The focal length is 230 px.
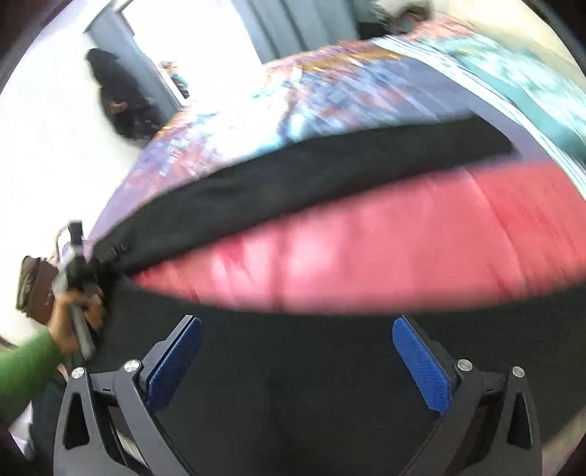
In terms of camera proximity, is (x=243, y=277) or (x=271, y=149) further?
(x=271, y=149)

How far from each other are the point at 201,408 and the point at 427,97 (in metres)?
0.583

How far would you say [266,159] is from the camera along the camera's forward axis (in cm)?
32.9

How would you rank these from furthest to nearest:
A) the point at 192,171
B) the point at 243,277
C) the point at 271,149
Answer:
the point at 192,171
the point at 271,149
the point at 243,277

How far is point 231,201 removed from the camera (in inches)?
11.66

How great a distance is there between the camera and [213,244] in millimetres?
258

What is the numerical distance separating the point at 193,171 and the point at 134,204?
8.91 inches

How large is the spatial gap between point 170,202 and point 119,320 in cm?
22.4

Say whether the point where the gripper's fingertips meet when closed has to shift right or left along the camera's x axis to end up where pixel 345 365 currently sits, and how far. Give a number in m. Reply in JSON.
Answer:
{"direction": "right", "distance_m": 0.031}

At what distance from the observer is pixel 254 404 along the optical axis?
0.433ft

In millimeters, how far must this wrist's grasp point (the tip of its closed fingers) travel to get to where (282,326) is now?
39

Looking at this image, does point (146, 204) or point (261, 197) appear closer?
point (261, 197)

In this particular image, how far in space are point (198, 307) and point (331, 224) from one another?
151mm

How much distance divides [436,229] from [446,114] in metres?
0.267

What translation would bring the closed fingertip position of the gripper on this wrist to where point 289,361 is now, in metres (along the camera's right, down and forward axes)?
(-0.006, 0.040, 0.016)

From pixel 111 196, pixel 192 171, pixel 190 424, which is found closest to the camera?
pixel 190 424

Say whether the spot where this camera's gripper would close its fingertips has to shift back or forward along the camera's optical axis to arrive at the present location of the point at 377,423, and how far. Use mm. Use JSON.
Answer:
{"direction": "back", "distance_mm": 27}

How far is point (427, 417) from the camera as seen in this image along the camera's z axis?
0.300ft

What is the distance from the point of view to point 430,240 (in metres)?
0.171

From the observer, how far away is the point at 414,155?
0.236m

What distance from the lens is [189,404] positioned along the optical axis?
14.2 centimetres

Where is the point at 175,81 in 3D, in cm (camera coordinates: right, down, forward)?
(-167.1, -234.8, 211.6)

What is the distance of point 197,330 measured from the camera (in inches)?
4.13

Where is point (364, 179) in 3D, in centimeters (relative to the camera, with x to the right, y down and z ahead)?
(7.7, -8.2, 23.9)

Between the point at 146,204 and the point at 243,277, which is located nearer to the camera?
the point at 243,277

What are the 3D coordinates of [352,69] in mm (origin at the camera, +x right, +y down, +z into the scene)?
(183, -595, 540)

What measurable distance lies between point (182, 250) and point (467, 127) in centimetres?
46.1
